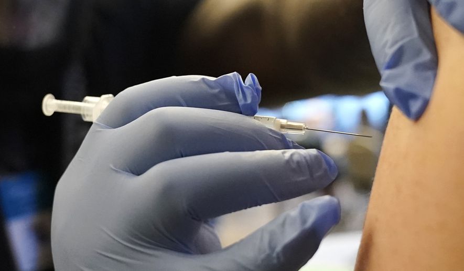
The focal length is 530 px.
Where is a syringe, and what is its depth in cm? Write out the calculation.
Pixel: (102, 102)
Endpoints: (42, 102), (369, 136)
Apparent size = sqrt((369 - 42)**2 + (136 - 102)**2) = 329 px
Real size ~ 12.5 cm
Distance = focal length * real size / apparent size = 530 * 12.5 / 329 = 20.1 cm
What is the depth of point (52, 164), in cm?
25.3
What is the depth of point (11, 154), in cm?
24.5
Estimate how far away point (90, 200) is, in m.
0.163
